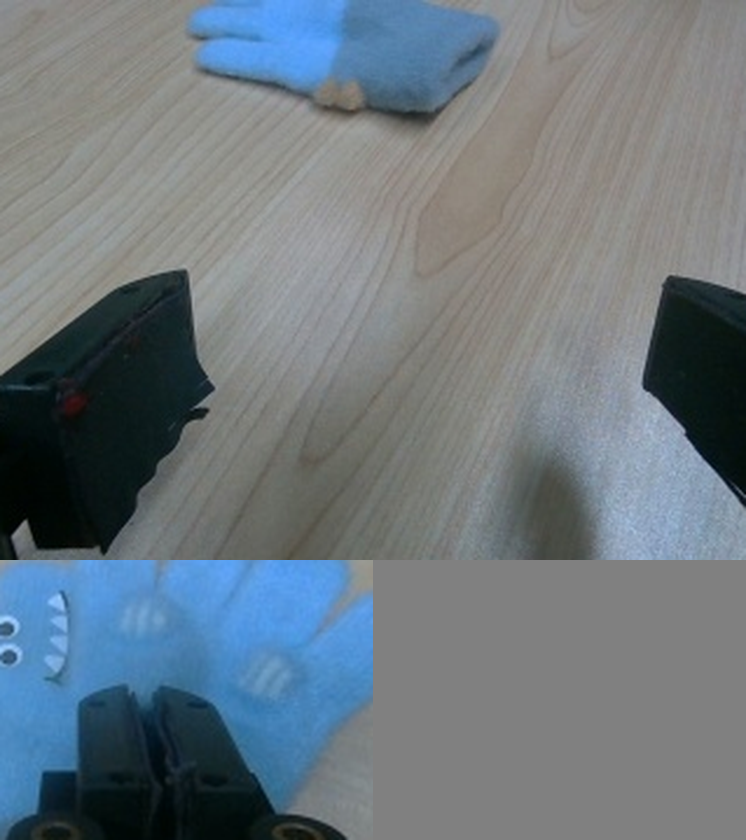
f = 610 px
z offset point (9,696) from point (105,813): 7.3 centimeters.
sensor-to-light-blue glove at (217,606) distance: 17.4 centimeters.
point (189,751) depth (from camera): 8.8 centimeters.
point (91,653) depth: 16.0 centimeters.
